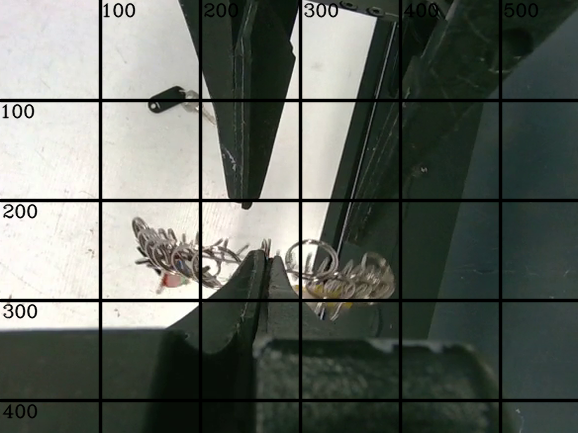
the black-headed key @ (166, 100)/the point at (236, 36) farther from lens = The black-headed key @ (166, 100)
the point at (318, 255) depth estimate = 484 mm
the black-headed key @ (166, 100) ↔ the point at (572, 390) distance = 627 mm
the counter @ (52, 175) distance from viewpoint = 466 mm
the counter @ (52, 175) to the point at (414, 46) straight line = 477 mm
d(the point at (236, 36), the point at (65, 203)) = 451 mm
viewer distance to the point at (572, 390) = 497 mm
